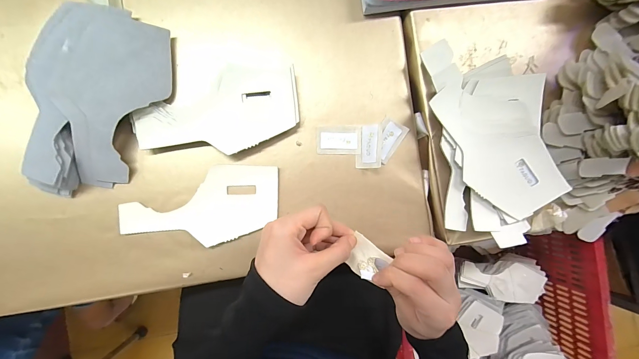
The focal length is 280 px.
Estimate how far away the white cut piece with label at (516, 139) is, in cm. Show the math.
Edges: (494, 78), (525, 218)
Physical size ≈ 17.0 cm
Size in pixels = sqrt((525 - 494)^2 + (218 - 78)^2) = 143 px
Distance = focal length * physical size / size in pixels = 280 * 17.0 / 143 = 33.3 cm
